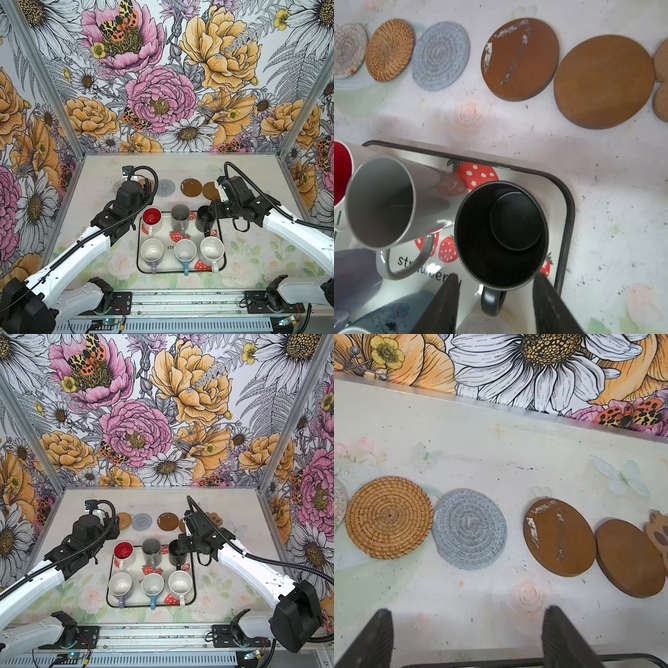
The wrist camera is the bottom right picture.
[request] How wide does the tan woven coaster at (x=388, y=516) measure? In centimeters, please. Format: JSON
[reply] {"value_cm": 10.8}
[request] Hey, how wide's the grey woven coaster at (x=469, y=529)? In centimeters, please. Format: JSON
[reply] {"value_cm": 10.3}
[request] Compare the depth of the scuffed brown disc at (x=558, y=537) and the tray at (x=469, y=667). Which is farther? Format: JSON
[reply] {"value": "scuffed brown disc"}
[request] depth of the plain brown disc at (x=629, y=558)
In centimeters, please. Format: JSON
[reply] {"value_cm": 41.6}
